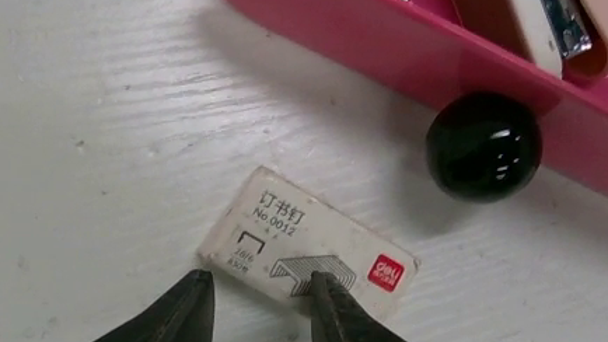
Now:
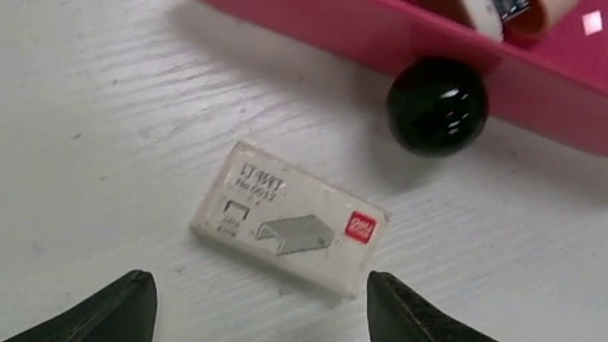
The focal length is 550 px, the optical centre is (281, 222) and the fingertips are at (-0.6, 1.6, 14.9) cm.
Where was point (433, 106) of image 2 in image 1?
[479, 147]
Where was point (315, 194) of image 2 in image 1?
[340, 231]
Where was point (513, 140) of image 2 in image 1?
[556, 189]
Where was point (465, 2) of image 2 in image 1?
[525, 33]
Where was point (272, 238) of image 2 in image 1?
[287, 277]
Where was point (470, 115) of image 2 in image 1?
[520, 160]
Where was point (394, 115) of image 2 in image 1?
[434, 152]
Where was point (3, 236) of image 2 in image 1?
out of view
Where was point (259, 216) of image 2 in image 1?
[276, 251]
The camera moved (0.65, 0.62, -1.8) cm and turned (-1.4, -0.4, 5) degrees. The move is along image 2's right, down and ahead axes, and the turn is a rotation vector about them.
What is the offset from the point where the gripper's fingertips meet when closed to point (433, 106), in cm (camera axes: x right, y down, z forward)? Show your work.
Match in image 1: (479, 147)
Lens distortion: small
Without the rotation = (479, 147) rotated by (1.4, 0.4, -5) degrees = (476, 116)
Shift in x = 476 - 433 = 43 px
Pixels from centre = 476 - 281 = 195 px
Depth = (focal length · move right - pixels from centre · move ahead) / shift = (550 · 0.65 - 195 · (-1.8)) / 43 = (357.5 - (-351)) / 43 = 708.5 / 43 = 16.5 cm
Right of the camera = (x - centre x) · depth / focal length = (433 - 281) · 16.5 / 550 = 4.6 cm
Down from the camera = (y - centre y) · depth / focal length = (106 - 222) · 16.5 / 550 = -3.5 cm
Offset = (right, down, depth) - fingertips = (4.6, -3.5, 16.5) - (-0.6, 1.6, 14.9) = (5.2, -5.1, 1.6) cm
Between the fingers? no
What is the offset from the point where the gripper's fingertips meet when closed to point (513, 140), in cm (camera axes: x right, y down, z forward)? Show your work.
Match in image 1: (556, 189)
Lens distortion: small
Without the rotation = (556, 189) rotated by (1.4, 0.4, -5) degrees = (557, 151)
Shift in x = 557 - 513 = 44 px
Pixels from centre = 557 - 281 = 276 px
Depth = (focal length · move right - pixels from centre · move ahead) / shift = (550 · 0.65 - 276 · (-1.8)) / 44 = (357.5 - (-496.8)) / 44 = 854.3 / 44 = 19.4 cm
Right of the camera = (x - centre x) · depth / focal length = (513 - 281) · 19.4 / 550 = 8.2 cm
Down from the camera = (y - centre y) · depth / focal length = (140 - 222) · 19.4 / 550 = -2.9 cm
Offset = (right, down, depth) - fingertips = (8.2, -2.9, 19.4) - (-0.6, 1.6, 14.9) = (8.8, -4.5, 4.5) cm
Between the fingers? no
